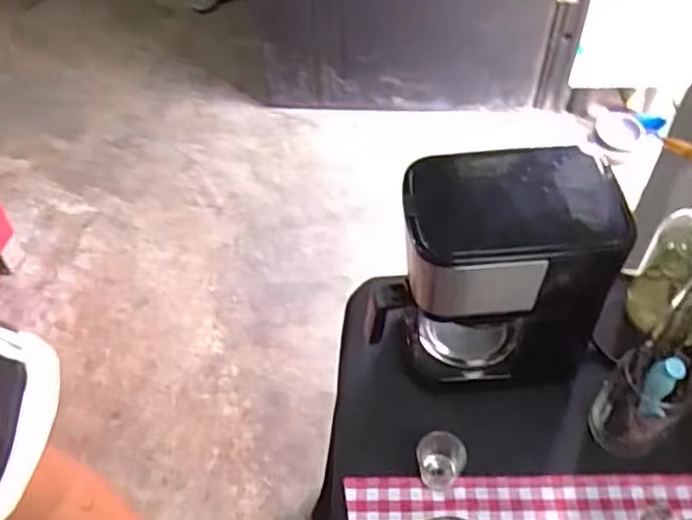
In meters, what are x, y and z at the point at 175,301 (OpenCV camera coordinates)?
(-0.416, 0.102, 1.626)

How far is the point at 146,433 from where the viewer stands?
1.446 metres

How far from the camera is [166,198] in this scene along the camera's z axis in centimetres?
178.2

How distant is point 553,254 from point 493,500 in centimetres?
28.1

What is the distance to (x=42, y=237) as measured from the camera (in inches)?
66.06

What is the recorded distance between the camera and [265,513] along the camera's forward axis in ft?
4.417

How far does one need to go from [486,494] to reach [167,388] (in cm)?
97.5

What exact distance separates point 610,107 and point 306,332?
51.71 inches

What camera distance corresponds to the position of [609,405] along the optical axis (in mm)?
705

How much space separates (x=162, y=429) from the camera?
145.1 cm

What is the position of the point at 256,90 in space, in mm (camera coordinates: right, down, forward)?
(-274, -520, 2056)

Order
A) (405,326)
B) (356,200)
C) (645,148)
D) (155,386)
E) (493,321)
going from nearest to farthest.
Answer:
(493,321), (405,326), (155,386), (356,200), (645,148)

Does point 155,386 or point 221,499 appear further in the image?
point 155,386

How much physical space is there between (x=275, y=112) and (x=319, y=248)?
1.563 feet

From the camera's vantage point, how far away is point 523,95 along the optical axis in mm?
1988

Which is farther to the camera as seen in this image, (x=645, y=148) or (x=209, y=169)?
(x=645, y=148)

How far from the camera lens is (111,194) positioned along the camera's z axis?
1.783 metres

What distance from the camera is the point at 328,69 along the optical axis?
185.8cm

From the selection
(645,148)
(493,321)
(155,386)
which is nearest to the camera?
(493,321)

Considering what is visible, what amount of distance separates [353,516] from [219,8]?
1765mm

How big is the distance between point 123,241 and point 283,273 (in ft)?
1.347

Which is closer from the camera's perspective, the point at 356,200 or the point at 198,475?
the point at 198,475

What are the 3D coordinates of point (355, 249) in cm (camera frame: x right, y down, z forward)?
(2.5, -2.7, 177.7)
